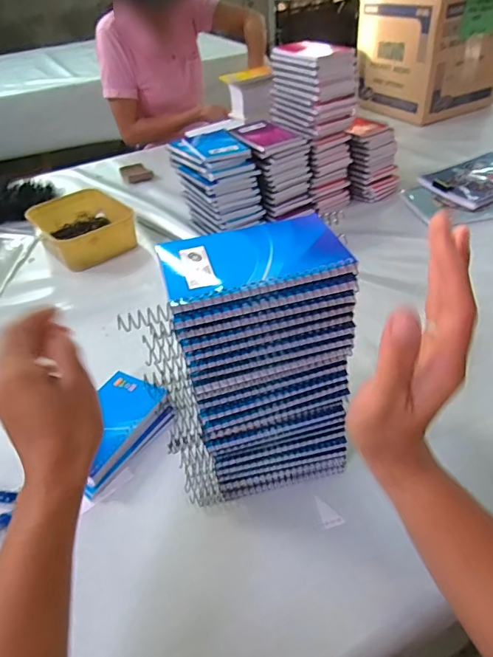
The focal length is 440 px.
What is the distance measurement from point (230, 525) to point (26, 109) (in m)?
2.44

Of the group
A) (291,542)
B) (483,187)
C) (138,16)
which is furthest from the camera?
(138,16)

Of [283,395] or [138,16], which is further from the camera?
[138,16]

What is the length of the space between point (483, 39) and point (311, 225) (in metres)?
1.22

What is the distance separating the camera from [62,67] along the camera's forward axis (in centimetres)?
234.0

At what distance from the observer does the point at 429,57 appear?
3.658 feet

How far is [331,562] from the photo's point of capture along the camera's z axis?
0.40 metres

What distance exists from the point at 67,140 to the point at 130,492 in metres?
2.48

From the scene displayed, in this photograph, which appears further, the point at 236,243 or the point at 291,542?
the point at 291,542

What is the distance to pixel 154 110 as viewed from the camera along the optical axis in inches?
52.64

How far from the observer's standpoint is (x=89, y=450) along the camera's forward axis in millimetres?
288

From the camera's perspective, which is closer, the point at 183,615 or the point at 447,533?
the point at 447,533

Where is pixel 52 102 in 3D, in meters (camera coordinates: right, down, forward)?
(-0.996, -1.159, 2.248)

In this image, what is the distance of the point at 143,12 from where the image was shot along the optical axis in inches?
48.02

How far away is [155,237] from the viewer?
2.925ft

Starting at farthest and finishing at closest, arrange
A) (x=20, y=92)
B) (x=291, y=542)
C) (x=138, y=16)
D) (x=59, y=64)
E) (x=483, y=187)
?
(x=59, y=64), (x=20, y=92), (x=138, y=16), (x=483, y=187), (x=291, y=542)

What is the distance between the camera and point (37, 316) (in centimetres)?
32.0

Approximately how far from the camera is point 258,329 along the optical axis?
312mm

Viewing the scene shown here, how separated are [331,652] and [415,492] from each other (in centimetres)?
17.0

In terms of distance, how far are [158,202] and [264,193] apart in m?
0.31

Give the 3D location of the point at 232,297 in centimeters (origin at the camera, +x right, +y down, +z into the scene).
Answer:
(-0.9, -2.0, 28.4)

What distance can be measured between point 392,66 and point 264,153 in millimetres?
741

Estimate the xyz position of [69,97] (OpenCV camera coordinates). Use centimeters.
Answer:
(-91.7, -120.1, 227.1)
